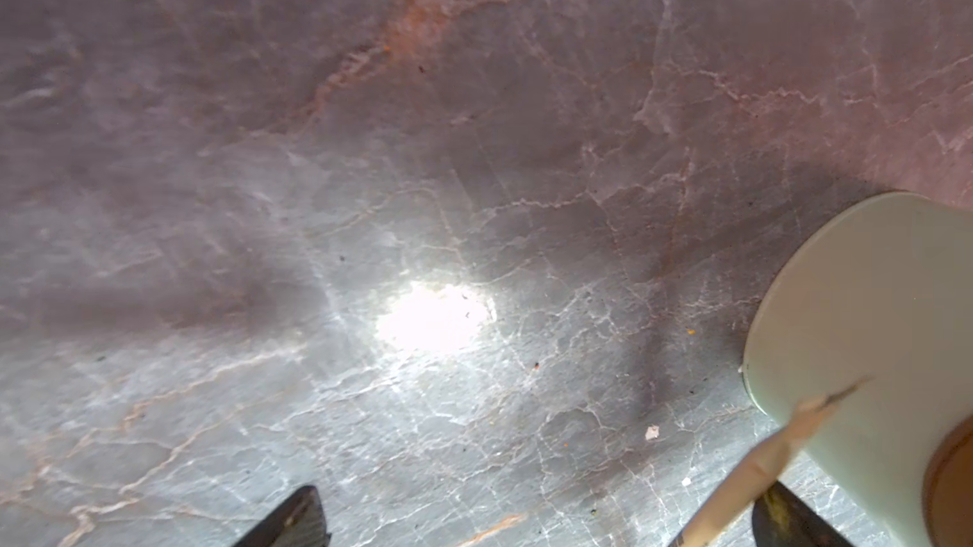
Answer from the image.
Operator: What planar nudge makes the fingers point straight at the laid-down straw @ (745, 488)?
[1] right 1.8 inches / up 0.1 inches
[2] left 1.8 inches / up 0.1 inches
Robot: 1
